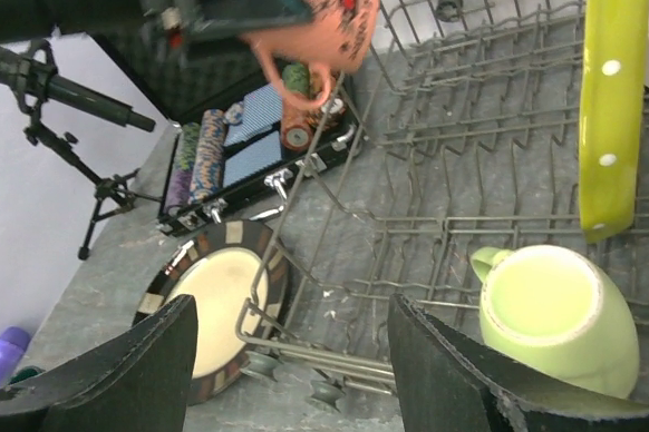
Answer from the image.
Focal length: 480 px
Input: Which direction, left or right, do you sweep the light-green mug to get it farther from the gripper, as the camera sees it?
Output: Right
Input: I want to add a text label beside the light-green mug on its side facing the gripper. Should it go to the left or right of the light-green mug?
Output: Left
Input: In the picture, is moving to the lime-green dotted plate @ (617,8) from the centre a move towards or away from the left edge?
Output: Away from
